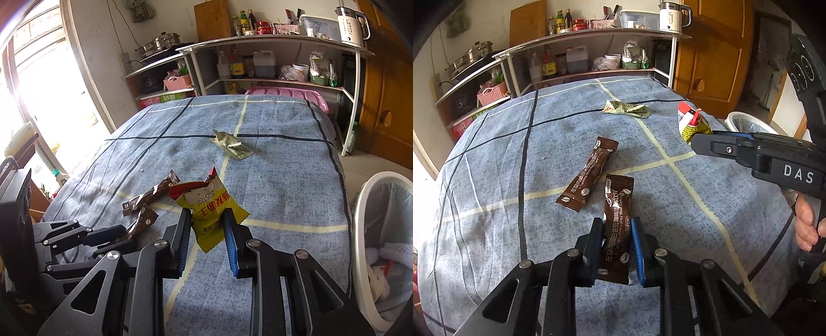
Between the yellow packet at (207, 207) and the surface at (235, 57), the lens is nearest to the yellow packet at (207, 207).
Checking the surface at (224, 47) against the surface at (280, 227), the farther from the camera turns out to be the surface at (224, 47).
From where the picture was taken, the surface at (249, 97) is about 37.0 cm away.
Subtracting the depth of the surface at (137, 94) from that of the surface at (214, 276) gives -117.2 cm.
